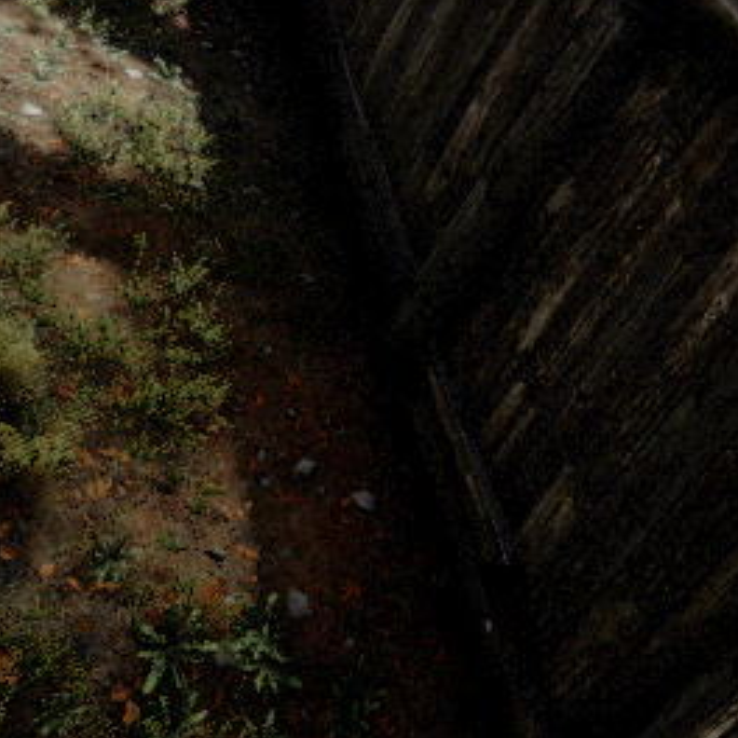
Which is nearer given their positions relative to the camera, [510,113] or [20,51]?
[510,113]

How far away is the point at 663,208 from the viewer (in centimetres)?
326

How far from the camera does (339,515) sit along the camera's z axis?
4.39 m

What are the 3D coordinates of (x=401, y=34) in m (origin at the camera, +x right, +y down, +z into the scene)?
(0.20, -2.19, 5.59)

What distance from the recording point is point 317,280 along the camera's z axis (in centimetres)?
538

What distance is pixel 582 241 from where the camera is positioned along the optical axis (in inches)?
144

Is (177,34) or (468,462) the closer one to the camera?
(468,462)

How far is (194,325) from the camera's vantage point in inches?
183

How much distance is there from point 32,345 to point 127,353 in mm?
495

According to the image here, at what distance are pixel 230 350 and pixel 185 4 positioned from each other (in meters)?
3.76

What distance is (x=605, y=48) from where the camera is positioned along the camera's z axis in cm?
351

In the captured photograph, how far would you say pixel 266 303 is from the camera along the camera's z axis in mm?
5060

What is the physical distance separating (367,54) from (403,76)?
2.24 ft

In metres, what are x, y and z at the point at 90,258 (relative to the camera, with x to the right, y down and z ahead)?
(-1.39, -0.59, 4.72)

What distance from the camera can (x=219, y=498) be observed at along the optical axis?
418 centimetres

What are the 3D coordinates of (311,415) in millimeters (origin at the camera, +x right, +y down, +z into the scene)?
(-262, 189, 4688)

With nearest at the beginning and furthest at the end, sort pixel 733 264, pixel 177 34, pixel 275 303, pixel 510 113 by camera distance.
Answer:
pixel 733 264 → pixel 510 113 → pixel 275 303 → pixel 177 34

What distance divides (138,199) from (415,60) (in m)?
1.85

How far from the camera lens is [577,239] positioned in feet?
12.1

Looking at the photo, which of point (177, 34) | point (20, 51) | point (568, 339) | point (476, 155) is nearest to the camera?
point (568, 339)

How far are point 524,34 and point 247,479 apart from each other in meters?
2.49

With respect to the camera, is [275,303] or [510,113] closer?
[510,113]

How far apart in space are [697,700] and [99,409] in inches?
102
